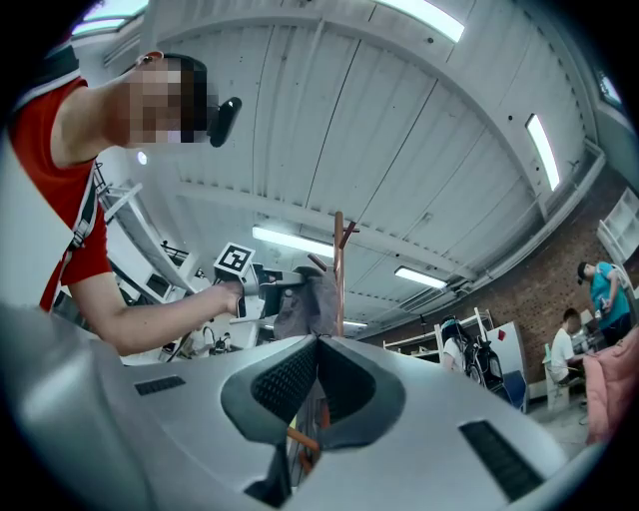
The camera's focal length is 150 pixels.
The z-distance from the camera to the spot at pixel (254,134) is 48 in.
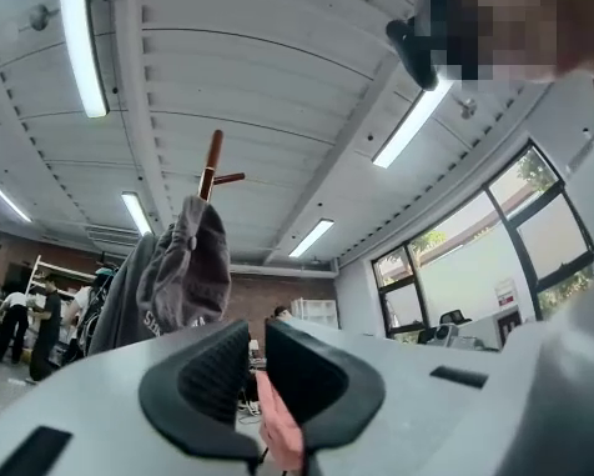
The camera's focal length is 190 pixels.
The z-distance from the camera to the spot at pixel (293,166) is 81 in.
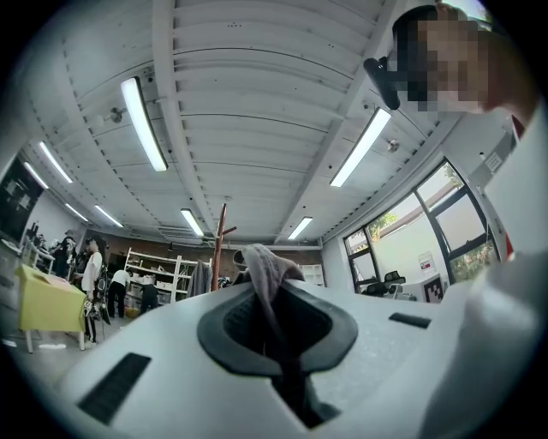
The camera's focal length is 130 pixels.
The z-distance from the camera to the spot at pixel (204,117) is 47 in.
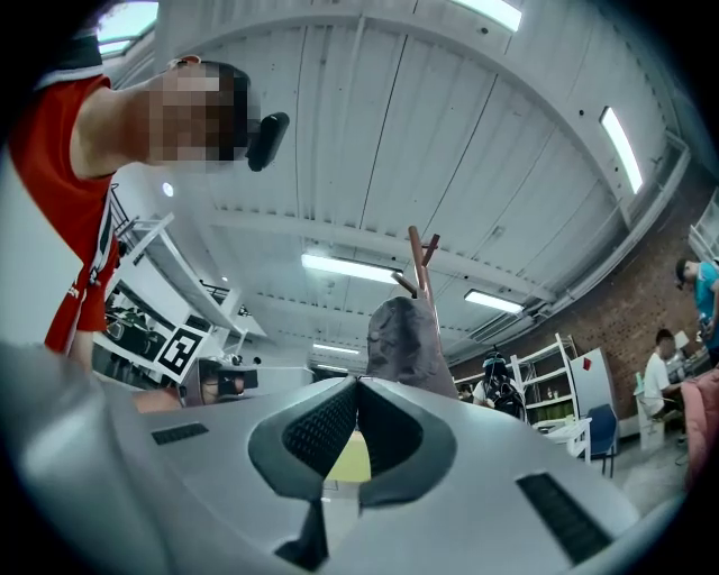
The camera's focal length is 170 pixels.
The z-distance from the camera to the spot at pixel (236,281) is 102 in.
